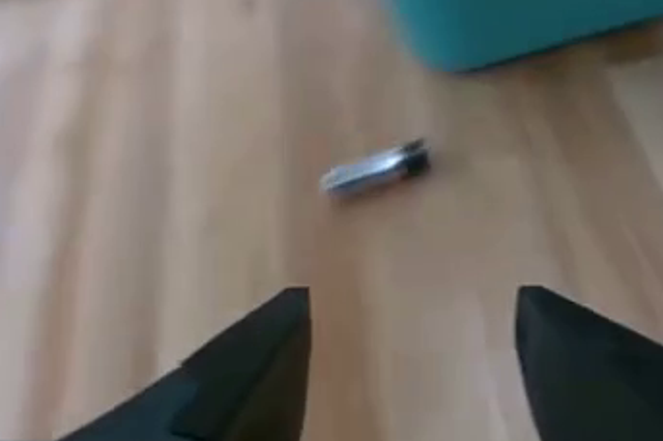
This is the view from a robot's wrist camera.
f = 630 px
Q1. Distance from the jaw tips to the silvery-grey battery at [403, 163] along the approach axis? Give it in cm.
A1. 18.4 cm in the pointing direction.

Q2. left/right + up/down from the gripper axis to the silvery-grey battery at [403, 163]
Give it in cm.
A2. Move the gripper 0.7 cm right and 2.5 cm down.

